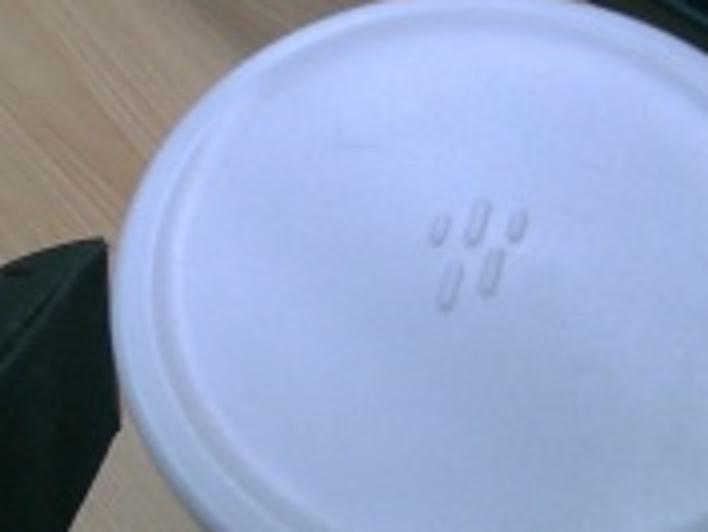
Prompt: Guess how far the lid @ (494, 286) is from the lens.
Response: About 0.078 m.

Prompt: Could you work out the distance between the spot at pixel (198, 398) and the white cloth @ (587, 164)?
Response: The camera can't see the white cloth from here.

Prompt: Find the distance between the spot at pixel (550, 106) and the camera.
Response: About 0.083 m.

